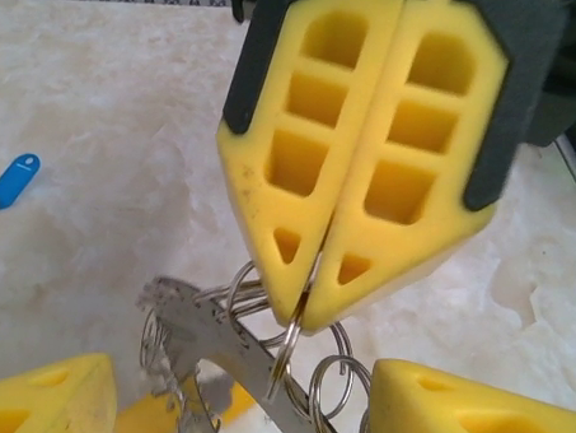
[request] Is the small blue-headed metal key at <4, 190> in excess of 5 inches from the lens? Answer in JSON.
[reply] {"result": true}
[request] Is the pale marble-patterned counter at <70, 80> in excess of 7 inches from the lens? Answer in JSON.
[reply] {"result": true}
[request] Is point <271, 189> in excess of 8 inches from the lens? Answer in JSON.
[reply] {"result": false}
